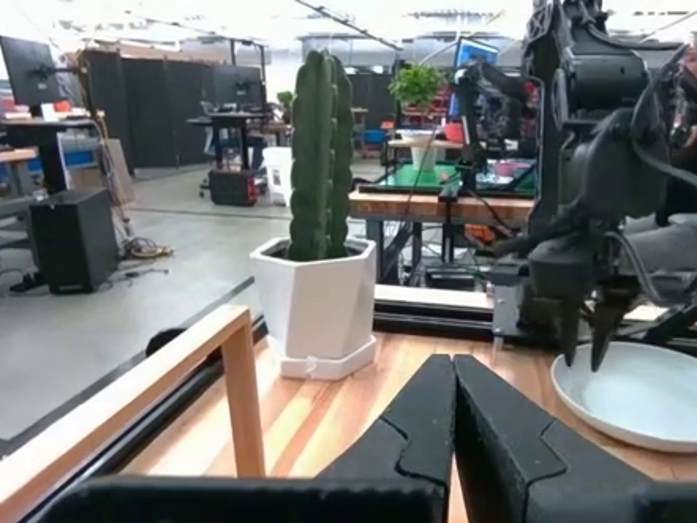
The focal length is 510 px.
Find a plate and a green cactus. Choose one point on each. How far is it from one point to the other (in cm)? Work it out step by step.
Plate: pixel (661, 400), depth ≈ 54.5 cm
Green cactus: pixel (320, 116), depth ≈ 51.7 cm
Difference in the image plane ≈ 46.5 cm
Depth difference = 54.5 - 51.7 = 2.8 cm
Distance = √(difference in the image plane² + depth difference²) = √(46.5² + 2.8²) = 46.6 cm
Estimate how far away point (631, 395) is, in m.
0.555
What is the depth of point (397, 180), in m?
1.875
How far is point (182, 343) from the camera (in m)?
0.290
